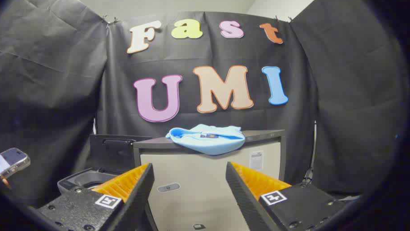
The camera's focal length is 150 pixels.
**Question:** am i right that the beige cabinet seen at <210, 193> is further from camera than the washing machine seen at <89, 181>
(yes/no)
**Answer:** no

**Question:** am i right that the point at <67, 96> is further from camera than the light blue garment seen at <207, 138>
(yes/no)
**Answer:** yes

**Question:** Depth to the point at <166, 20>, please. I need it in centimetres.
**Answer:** about 88.1 centimetres

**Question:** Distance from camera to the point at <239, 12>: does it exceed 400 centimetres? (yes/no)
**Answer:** no

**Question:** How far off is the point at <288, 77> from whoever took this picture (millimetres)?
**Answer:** about 856 millimetres

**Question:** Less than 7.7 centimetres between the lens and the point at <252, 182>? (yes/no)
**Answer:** no

